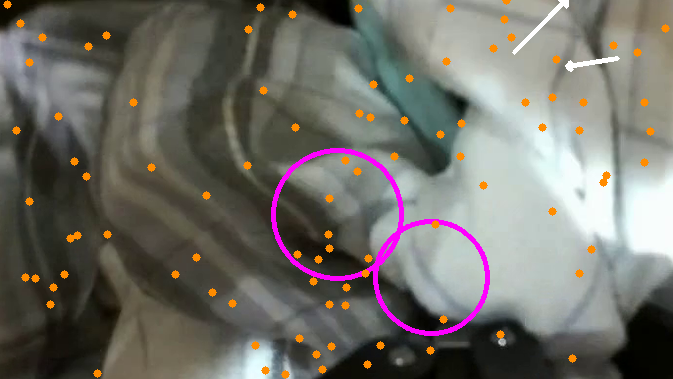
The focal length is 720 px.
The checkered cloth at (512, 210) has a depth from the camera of 12.9 cm.
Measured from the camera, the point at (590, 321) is 12.3 cm away.
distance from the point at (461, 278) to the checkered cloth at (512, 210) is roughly 1.6 cm
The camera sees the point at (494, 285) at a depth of 12.8 cm.
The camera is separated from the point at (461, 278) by 13.0 cm.
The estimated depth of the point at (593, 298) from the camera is 12.3 cm.
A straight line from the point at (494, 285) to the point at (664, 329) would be 3.2 cm long.
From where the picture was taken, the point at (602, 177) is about 13.0 cm away.
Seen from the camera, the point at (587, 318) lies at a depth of 12.3 cm.
